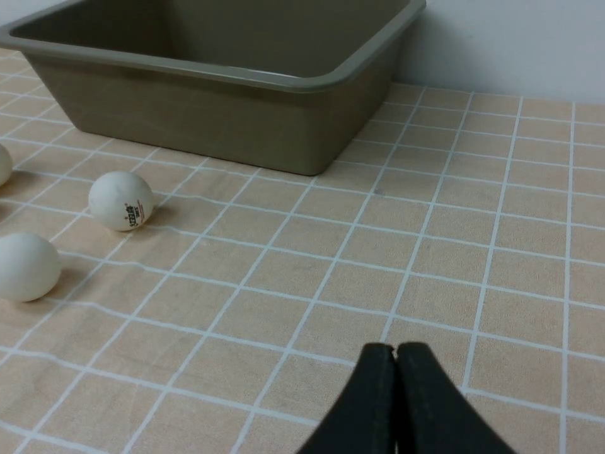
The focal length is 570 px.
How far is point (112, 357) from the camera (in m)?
0.31
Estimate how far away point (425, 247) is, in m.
0.38
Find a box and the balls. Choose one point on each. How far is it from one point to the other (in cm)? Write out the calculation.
Box: pixel (213, 119), depth ≈ 42.9 cm
Balls: pixel (21, 266), depth ≈ 32.0 cm
Offset in the image plane ≈ 12.9 cm
Depth offset = 42.9 - 32.0 = 10.9 cm
Total distance = √(offset in the image plane² + depth offset²) = √(12.9² + 10.9²) = 16.9 cm
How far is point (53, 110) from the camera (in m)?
0.55
